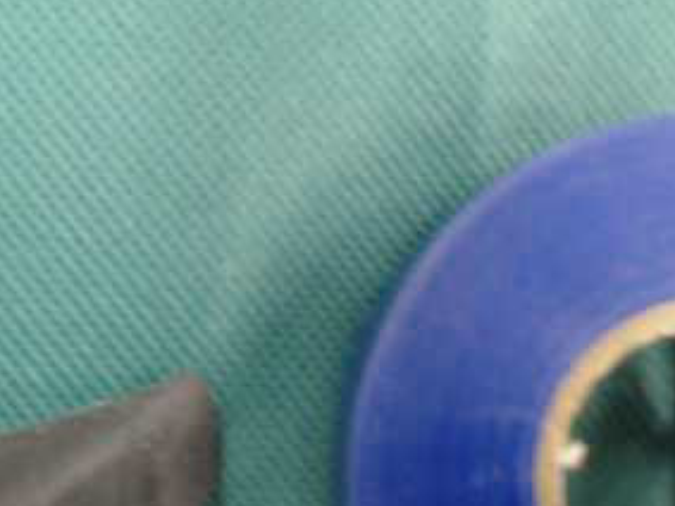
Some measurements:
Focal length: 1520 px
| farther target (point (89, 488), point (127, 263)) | Point (127, 263) |
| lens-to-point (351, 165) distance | 6.5 inches |
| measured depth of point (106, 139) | 6.3 inches |
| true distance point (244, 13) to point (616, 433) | 2.4 inches |
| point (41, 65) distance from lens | 6.3 inches |
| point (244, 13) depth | 6.5 inches |
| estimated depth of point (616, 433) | 6.6 inches |
